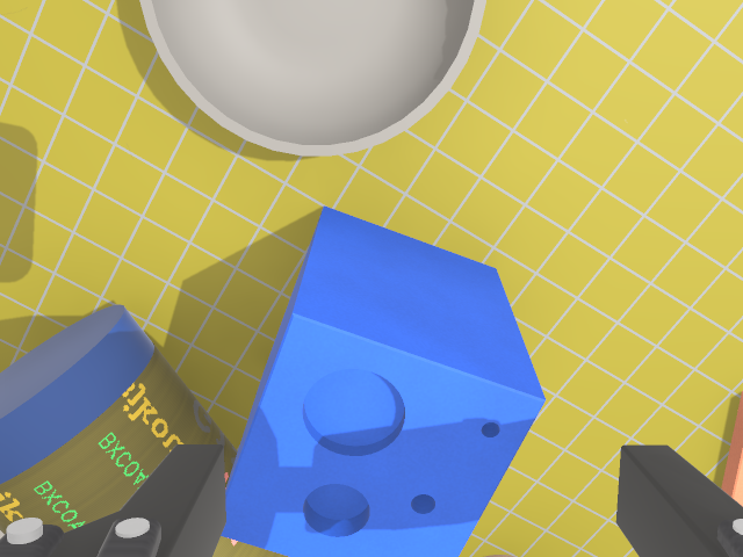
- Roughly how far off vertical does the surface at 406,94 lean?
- Approximately 31°.
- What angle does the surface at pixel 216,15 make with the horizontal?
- Approximately 37°.
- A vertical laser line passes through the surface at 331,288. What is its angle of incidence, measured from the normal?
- Approximately 90°.
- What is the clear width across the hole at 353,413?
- Approximately 2.3 cm.
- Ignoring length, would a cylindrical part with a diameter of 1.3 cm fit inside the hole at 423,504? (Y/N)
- N.
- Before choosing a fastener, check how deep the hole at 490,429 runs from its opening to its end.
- Approximately 0.5 cm.
